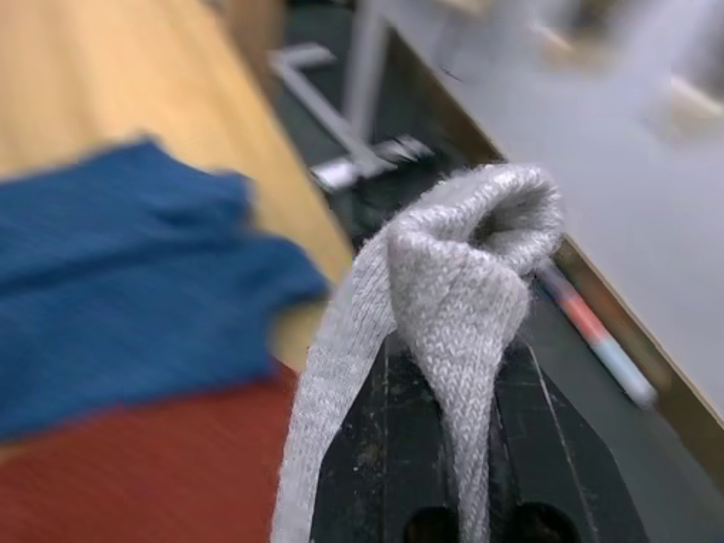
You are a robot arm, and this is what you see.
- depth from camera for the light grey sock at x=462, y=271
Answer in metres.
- 0.069 m
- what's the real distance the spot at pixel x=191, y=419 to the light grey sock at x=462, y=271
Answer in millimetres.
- 196 mm
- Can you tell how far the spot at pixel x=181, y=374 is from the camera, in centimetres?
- 24.6 cm
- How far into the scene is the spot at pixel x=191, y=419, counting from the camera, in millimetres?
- 236 mm
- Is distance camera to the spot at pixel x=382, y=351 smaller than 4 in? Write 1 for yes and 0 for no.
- 1
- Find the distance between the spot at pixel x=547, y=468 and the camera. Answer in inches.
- 2.3 in
